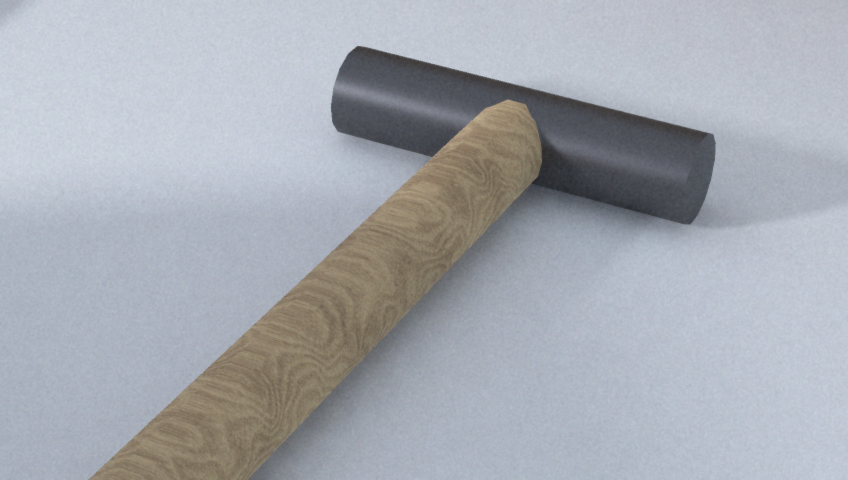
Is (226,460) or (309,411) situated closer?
(226,460)

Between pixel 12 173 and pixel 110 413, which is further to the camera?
pixel 12 173

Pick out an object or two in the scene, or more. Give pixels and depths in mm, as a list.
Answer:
- hammer (409, 243): 564 mm

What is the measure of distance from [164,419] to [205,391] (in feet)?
0.04

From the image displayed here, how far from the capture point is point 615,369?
56.0cm

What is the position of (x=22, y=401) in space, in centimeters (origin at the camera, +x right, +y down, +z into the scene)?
(-9.7, 3.9, 53.5)

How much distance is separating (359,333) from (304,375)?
26mm

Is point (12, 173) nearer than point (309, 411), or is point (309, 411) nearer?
point (309, 411)

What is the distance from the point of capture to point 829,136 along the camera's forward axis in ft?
2.23

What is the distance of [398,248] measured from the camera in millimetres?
560

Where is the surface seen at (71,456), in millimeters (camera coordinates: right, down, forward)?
(-82, 50, 516)

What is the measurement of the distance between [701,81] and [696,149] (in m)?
0.10

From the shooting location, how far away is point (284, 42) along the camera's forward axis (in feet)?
2.36

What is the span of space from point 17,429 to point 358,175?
6.12 inches

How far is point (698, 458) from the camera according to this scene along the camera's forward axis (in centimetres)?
52.8

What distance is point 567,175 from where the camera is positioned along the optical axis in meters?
0.63

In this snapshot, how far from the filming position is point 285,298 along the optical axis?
0.54 metres

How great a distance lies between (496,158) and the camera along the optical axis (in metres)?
0.61
